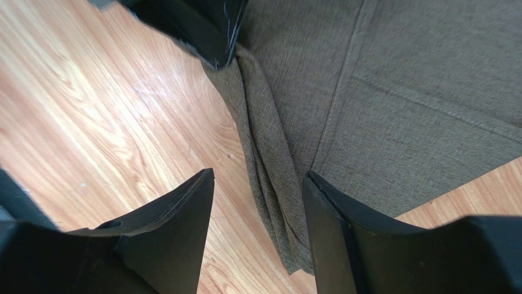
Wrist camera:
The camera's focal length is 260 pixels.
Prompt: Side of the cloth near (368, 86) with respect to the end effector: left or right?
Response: right

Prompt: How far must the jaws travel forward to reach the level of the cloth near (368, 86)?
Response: approx. 8.9 centimetres

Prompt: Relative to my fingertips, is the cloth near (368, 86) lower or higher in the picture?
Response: higher

